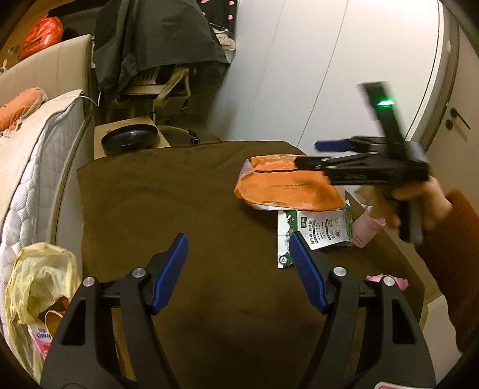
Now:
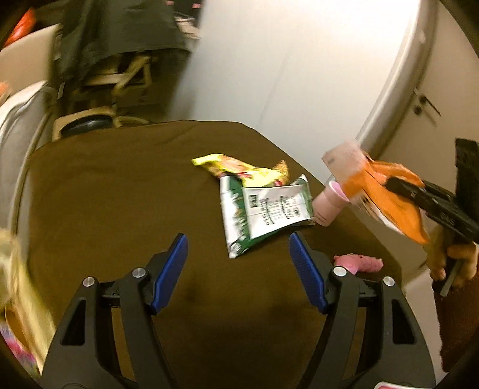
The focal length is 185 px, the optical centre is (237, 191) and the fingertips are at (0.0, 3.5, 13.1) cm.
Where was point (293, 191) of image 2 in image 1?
[338, 215]
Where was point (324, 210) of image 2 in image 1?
[362, 233]
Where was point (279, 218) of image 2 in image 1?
[322, 238]
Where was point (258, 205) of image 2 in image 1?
[307, 226]
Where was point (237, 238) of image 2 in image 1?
[286, 252]
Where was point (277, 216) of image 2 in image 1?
[321, 237]
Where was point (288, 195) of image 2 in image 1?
[333, 219]
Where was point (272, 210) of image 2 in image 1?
[318, 231]
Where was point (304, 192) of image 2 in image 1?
[346, 216]
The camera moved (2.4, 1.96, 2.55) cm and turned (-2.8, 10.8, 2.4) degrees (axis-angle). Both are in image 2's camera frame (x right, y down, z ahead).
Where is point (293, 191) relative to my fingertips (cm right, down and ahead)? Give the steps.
In image 1: (338, 215)
Lens distortion: too large to triangulate
Depth ≈ 24.0 cm
Right of the camera ≈ 7.5 cm
Down from the camera ≈ 0.1 cm
From the fingertips = (right, down, depth) - fingertips = (7.5, 0.1, 24.0) - (0.0, 3.5, 13.1) = (7.5, -3.4, 10.9) cm
Between the fingers? no
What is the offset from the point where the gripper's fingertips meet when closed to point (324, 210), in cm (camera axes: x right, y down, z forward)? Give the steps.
In image 1: (362, 233)
Lens distortion: too large to triangulate
Depth ≈ 28.5 cm
Right of the camera ≈ 14.7 cm
Down from the camera ≈ 3.3 cm
From the fingertips = (right, down, depth) - fingertips = (14.7, 3.3, 28.5) - (0.0, 3.5, 13.1) = (14.7, -0.2, 15.4) cm
Between the fingers? no
